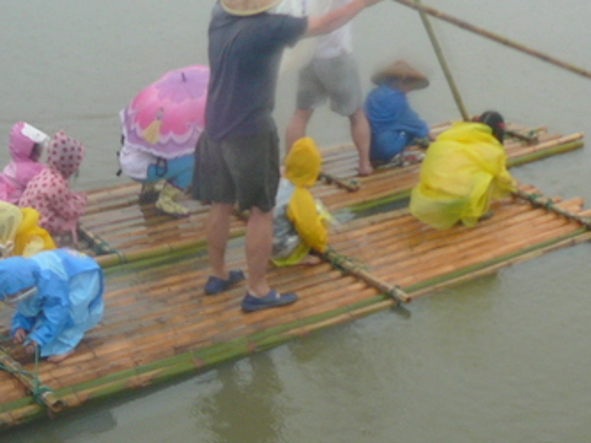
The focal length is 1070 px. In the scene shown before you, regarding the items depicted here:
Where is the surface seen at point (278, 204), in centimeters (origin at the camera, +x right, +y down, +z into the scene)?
(-7, -7, 427)

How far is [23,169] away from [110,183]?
865mm

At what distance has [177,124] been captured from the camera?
4491mm

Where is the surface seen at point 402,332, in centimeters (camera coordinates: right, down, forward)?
(39, 40, 396)

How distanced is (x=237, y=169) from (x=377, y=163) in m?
1.68

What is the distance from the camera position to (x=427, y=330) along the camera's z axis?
3971mm

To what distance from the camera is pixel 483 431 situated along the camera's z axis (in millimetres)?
3370

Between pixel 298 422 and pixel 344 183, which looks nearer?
pixel 298 422

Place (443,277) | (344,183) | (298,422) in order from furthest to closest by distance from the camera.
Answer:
(344,183) → (443,277) → (298,422)

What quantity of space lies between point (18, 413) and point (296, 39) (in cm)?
149

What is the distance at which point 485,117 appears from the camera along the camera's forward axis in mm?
4887

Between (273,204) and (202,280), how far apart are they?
49 centimetres

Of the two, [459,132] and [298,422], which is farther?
[459,132]

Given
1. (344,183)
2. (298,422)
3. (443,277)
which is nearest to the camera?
(298,422)

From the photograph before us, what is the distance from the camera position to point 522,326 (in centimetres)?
399

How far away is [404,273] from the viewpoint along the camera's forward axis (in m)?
4.26

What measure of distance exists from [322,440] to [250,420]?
25 centimetres

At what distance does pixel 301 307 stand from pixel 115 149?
2100 millimetres

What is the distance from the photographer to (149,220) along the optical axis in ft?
15.4

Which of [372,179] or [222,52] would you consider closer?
[222,52]

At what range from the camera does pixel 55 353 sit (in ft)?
11.7

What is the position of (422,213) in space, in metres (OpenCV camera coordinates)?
(0.55, -0.03, 4.64)

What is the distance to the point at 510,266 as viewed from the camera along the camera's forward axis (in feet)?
14.5
